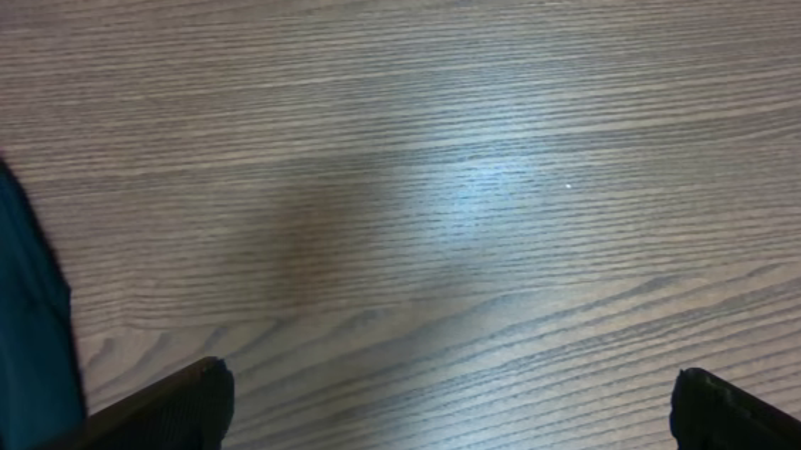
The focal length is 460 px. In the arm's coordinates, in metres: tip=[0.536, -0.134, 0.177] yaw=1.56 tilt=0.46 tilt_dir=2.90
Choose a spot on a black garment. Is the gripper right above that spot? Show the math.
Black garment: pixel (43, 410)
Spot straight below the gripper: (419, 275)
Offset right in the picture ≈ -0.204 m
Offset up in the picture ≈ -0.074 m
Picture right, in the arm's axes = (cos(yaw), sin(yaw)) = (cos(1.56), sin(1.56)) = (0.011, 1.000)
Picture up, in the arm's axes = (-sin(yaw), cos(yaw)) = (-1.000, 0.011)
Move = offset right × picture right + offset up × picture up = -0.204 × (0.011, 1.000) + (-0.074) × (-1.000, 0.011) = (0.072, -0.205) m
Target = tip + move = (0.536, -0.134) + (0.072, -0.205) = (0.608, -0.339) m
Length of the move = √(0.072² + (-0.205)²) = 0.217 m
Lined up (within 0.02 m)? 0.217 ≥ 0.02, so no
